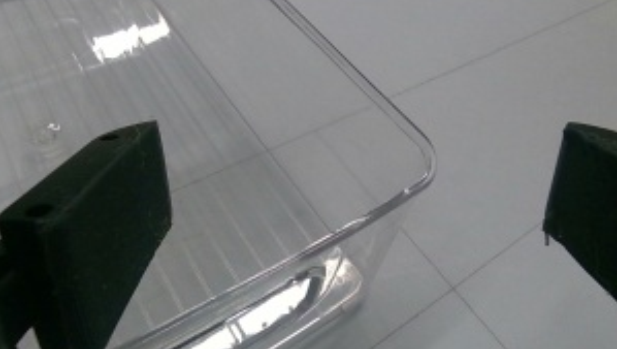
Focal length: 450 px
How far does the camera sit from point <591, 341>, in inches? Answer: 6.0 in.
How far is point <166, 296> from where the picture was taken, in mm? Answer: 150 mm.
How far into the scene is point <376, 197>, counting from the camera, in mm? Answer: 184 mm.
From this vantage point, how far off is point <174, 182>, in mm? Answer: 178 mm.
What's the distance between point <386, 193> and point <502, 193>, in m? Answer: 0.052 m.
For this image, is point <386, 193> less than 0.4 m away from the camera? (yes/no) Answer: Yes.
